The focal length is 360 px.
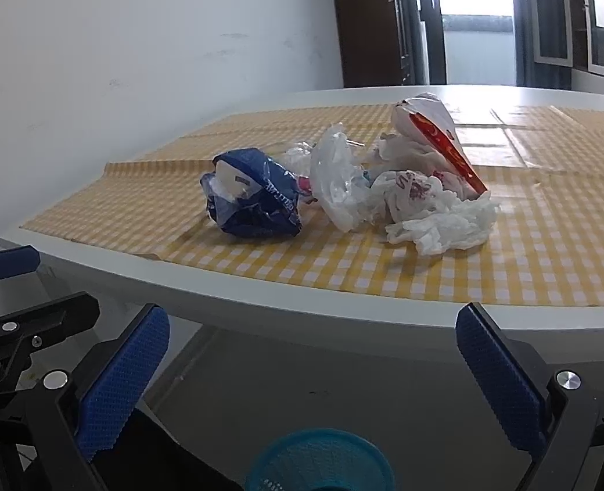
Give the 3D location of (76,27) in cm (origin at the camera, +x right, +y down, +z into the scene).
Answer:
(-54.7, -49.6, 60.2)

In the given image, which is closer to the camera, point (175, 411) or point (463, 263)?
point (463, 263)

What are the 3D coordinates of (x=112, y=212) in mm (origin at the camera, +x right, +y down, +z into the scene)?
(-278, -42, 472)

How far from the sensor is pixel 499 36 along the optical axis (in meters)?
2.71

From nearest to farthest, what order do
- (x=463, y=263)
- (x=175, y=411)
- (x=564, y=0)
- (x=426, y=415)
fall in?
(x=463, y=263) → (x=426, y=415) → (x=175, y=411) → (x=564, y=0)

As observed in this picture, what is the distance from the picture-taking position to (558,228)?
0.28 meters

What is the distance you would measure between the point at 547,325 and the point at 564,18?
341.1 cm

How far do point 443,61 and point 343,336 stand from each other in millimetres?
3584

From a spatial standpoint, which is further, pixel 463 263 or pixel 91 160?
pixel 91 160

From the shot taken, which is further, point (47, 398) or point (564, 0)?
point (564, 0)

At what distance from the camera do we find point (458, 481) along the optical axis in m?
0.68

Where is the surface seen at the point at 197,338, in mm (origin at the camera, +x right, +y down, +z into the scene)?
(-372, 336, 1208)

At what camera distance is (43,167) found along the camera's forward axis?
0.62 metres

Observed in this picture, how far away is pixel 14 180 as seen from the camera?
1.828ft

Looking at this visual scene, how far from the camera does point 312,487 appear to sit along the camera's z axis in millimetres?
704

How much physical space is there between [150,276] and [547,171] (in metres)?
0.48

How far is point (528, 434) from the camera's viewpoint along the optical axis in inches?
2.64

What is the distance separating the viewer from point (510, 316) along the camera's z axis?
208 mm

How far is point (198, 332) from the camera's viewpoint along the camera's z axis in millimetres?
1220

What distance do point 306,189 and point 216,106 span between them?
3.092 feet

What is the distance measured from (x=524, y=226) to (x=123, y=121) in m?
0.91

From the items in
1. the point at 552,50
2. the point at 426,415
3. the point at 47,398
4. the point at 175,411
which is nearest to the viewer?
the point at 47,398

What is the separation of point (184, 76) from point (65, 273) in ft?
2.76
